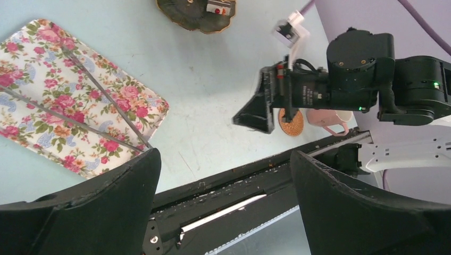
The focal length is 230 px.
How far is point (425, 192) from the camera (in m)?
0.742
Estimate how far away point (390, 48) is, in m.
0.245
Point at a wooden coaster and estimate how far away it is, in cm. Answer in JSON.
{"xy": [296, 127], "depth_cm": 69.1}
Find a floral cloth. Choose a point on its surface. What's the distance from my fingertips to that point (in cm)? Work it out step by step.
Where the fingertips would meet: at (223, 155), depth ≈ 14.9 cm
Floral cloth: at (40, 74), depth ≈ 41.6 cm
Ahead = object depth - fingertip depth = 41.6 - 14.9 = 26.7 cm
Right of the fingertips ≈ -34.1 cm
Down from the fingertips ≈ -11.7 cm
Straight-line distance = √(ahead² + right² + down²) = √(26.7² + (-34.1)² + (-11.7)²) = 44.9 cm
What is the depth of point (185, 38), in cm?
58.2
